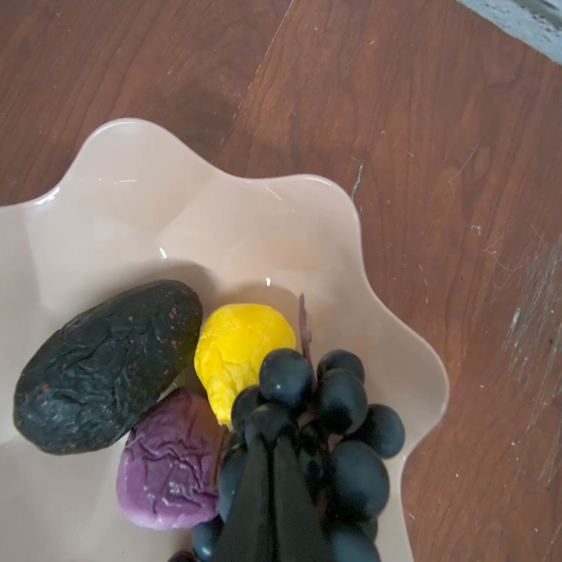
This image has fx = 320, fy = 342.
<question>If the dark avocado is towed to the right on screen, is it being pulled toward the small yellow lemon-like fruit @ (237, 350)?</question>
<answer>Yes.</answer>
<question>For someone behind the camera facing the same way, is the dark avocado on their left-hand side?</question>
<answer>Yes.</answer>
